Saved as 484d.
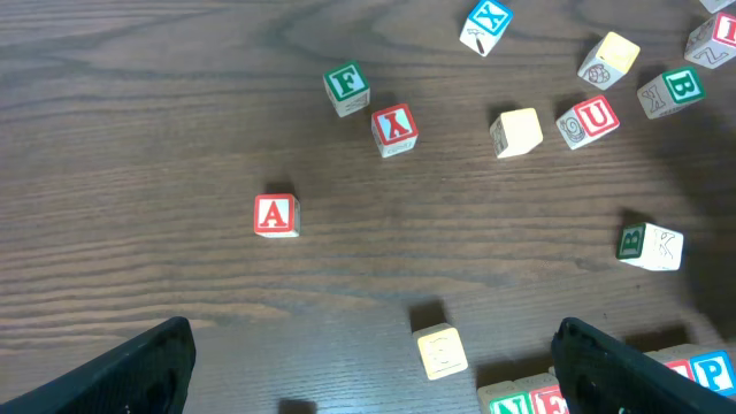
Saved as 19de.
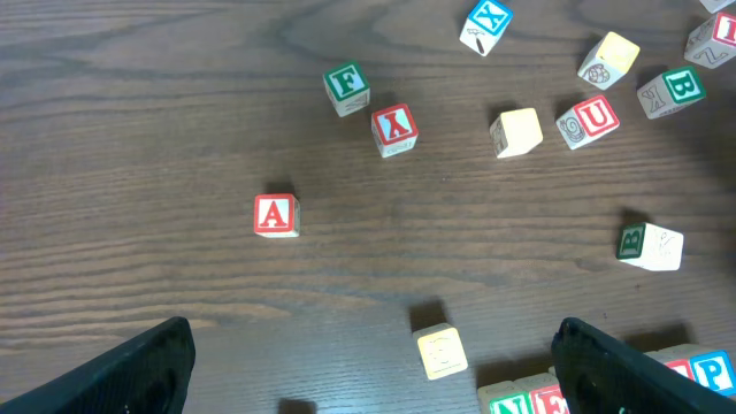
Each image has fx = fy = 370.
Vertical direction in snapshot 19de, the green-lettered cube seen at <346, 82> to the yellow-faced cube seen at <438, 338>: down.
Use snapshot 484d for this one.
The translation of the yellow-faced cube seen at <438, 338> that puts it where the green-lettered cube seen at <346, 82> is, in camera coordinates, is 0.07 metres left, 0.20 metres up and 0.04 metres forward.
